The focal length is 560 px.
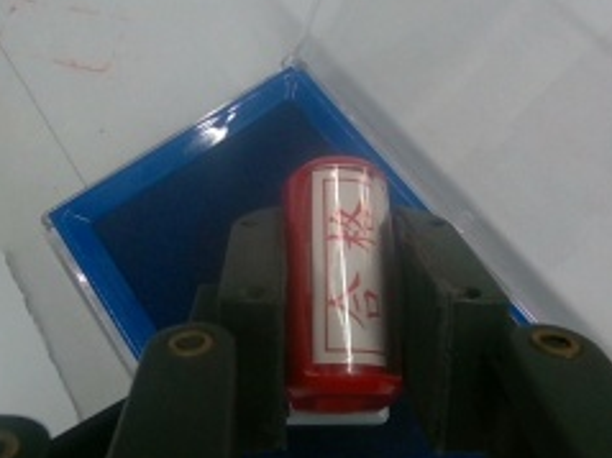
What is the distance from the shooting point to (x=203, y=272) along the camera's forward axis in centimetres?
14.1

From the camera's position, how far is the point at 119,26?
18.8 cm

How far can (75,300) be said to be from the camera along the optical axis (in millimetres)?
154

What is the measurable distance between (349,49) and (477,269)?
0.12 m

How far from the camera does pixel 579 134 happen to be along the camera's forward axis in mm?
176

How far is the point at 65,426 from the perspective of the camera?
141mm

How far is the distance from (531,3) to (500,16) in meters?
0.01

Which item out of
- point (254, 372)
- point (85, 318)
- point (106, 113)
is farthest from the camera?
point (106, 113)

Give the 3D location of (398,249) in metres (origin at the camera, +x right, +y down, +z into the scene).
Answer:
(0.015, 0.003, 0.094)

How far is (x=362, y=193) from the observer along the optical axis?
95mm

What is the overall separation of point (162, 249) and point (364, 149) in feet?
0.20

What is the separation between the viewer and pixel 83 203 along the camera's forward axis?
147 mm

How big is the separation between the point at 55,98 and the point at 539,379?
168 mm

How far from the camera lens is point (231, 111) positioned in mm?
157

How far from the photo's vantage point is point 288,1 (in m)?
0.19

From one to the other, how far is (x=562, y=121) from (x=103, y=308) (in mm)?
147

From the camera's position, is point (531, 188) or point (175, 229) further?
point (531, 188)

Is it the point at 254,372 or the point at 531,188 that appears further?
the point at 531,188

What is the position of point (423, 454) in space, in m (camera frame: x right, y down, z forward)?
(0.027, 0.051, 0.127)

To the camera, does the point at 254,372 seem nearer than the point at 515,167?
Yes

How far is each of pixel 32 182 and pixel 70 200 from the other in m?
0.03

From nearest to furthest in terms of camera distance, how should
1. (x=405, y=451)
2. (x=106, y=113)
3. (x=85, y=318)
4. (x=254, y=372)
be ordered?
(x=254, y=372) → (x=405, y=451) → (x=85, y=318) → (x=106, y=113)

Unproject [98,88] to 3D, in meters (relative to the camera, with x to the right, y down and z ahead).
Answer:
(-0.068, -0.046, 0.179)
